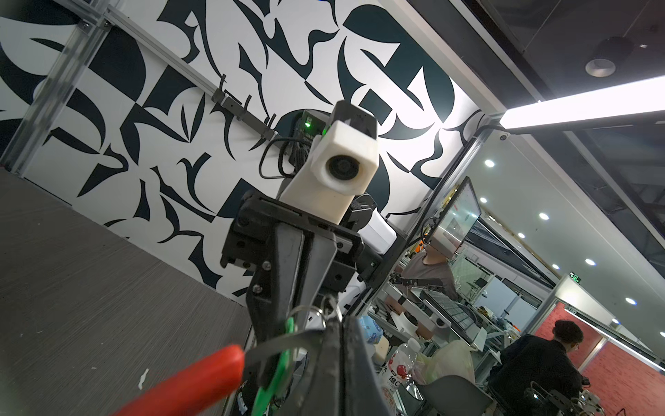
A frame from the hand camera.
Query: How far does the spot at column 189, row 215 lie from the point of view of this shot? Roughly is fine.
Result: 70 centimetres
Query: How much distance separates the camera from the spot at column 299, row 67? Roughly is fine.
Result: 68 centimetres
Query: Tell me how far into the scene the spot at column 168, row 65 sits, measured from the camera. Roughly is fine.
Result: 63 centimetres
Query: depth from camera for the spot at column 357, row 352
Roughly is fine.
Result: 7 centimetres
Query: Under 36 centimetres from the camera, the spot at column 458, row 227? Answer yes or no.
Result: no
Query: Please tell me the depth of the spot at column 312, row 116 as seen from the camera. Roughly is fine.
Result: 22 centimetres
Query: Depth to the spot at column 355, row 118, please. Roughly is fine.
Result: 14 centimetres
Query: Could you work out the distance between the spot at column 168, row 65 and the spot at column 299, row 67? Roughly is fine.
Result: 35 centimetres
